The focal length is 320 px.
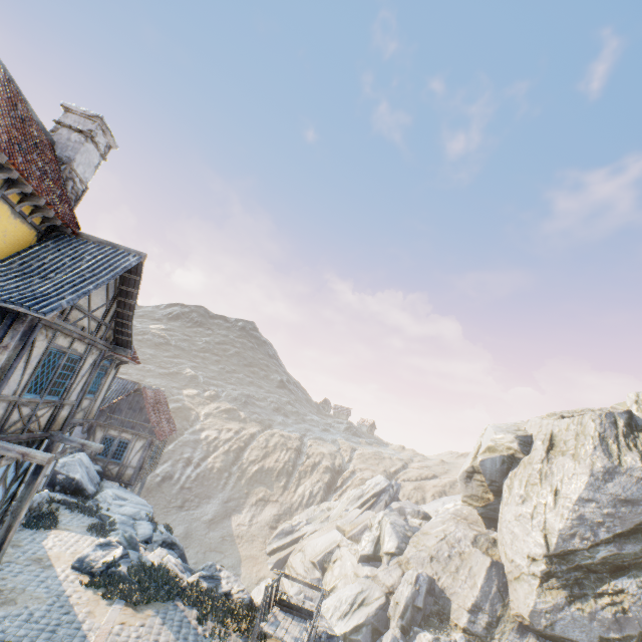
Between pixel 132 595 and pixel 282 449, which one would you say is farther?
pixel 282 449

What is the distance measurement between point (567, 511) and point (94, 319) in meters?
27.8

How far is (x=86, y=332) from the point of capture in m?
9.89

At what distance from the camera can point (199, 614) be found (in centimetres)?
1000

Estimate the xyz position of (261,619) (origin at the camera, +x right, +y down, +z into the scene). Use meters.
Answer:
(-1.68, 8.38, 9.02)

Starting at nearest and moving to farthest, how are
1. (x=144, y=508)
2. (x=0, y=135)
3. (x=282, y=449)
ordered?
(x=0, y=135), (x=144, y=508), (x=282, y=449)

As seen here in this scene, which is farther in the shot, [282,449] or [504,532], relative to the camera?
[282,449]

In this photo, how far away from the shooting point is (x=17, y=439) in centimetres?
833

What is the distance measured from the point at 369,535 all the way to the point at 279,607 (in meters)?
25.5

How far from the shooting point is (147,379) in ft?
225

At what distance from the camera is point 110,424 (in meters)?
20.9

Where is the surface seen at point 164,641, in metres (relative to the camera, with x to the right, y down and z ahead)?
(-4.25, 8.68, 8.70)

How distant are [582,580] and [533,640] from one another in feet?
16.9

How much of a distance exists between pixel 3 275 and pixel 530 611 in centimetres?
3033

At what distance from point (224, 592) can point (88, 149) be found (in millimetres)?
16821

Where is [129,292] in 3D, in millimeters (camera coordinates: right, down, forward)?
(-6488, -971, 10898)

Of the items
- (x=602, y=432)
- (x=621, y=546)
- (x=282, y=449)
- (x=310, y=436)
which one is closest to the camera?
(x=621, y=546)

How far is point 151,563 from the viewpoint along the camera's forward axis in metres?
11.4

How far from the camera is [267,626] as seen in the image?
906 centimetres

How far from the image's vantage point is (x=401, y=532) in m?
31.4

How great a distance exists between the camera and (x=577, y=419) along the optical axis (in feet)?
79.5

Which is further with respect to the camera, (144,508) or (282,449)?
(282,449)

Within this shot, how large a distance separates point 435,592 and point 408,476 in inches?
1280
